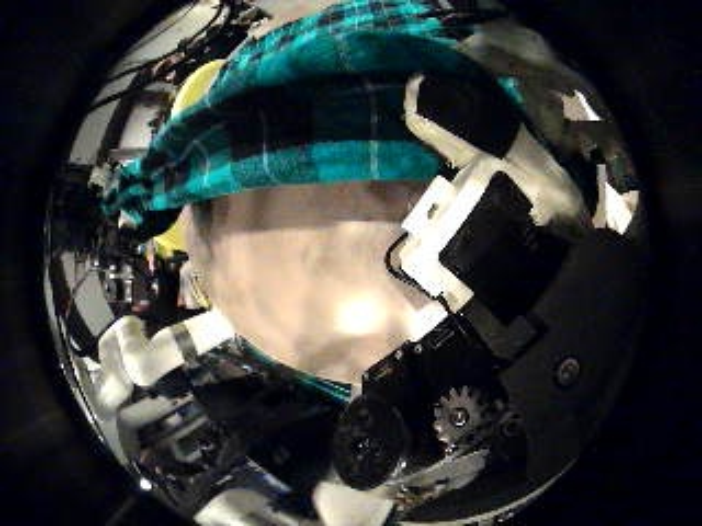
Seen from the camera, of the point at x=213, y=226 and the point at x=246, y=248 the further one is the point at x=213, y=226.
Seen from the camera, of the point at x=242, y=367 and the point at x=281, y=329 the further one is the point at x=242, y=367.
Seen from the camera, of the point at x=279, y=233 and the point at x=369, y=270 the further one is the point at x=279, y=233.
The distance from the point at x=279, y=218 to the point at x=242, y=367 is 513 mm.
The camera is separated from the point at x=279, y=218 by 165 mm.
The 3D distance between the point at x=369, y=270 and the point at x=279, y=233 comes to 103 mm.
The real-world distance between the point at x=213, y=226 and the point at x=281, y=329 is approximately 207 mm.
